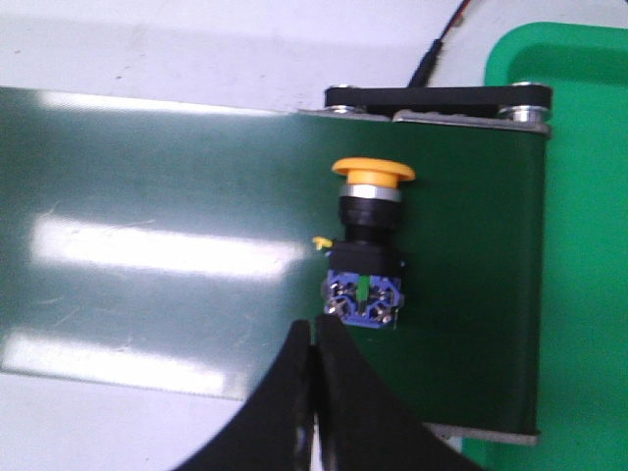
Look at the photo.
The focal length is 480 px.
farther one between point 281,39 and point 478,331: Point 281,39
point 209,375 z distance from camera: 23.3 centimetres
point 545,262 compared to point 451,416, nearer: Point 451,416
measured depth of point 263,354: 23.3 centimetres
